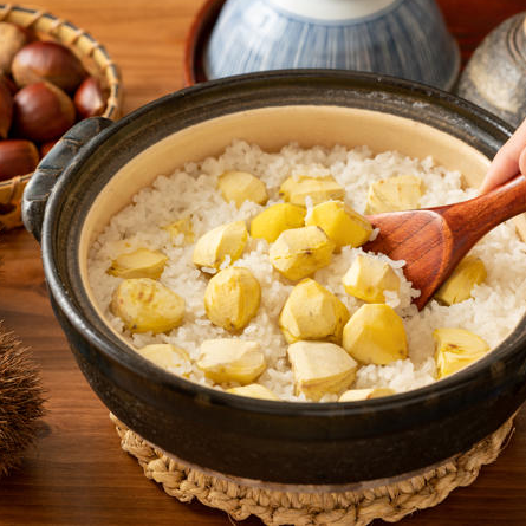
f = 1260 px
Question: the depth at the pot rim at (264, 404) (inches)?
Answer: ~19.3 in

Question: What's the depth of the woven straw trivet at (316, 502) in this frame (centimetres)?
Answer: ~55.9 cm

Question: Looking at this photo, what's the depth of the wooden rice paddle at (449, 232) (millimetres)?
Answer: ~588 mm

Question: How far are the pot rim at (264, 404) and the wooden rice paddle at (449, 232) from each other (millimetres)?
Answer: ~149 mm

